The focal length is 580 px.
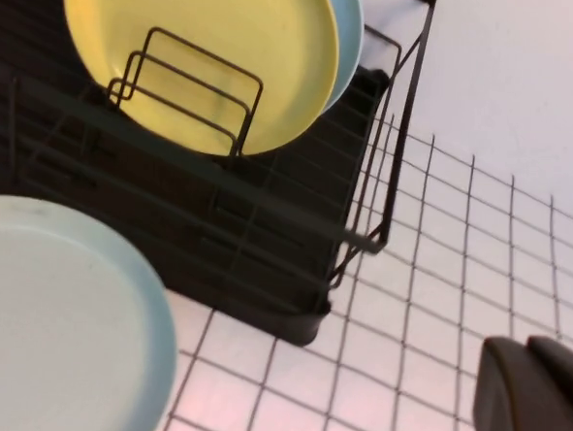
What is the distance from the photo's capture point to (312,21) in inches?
15.31

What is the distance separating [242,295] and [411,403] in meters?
0.15

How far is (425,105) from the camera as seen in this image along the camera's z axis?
0.61 meters

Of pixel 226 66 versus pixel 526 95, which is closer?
pixel 226 66

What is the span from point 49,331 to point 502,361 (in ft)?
1.05

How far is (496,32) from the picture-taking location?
52.9 cm

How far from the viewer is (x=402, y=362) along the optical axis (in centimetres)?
46.5

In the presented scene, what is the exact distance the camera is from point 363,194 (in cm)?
50.3

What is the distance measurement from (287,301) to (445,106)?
0.30m

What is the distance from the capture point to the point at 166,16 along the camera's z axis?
0.40 m

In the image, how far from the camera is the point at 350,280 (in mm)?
488

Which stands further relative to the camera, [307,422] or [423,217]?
[423,217]

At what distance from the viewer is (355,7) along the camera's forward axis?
0.39m

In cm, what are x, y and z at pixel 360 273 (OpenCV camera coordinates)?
(6.2, 4.9, 49.7)

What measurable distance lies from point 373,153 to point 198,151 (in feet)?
0.56

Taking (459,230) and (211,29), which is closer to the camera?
(211,29)

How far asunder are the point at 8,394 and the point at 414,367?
0.29 meters

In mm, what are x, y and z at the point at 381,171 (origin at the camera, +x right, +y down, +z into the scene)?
(92, -43, 570)

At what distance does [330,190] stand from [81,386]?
253mm

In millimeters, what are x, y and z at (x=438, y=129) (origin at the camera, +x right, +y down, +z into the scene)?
(162, -91, 626)

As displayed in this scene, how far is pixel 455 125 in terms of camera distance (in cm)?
61.7
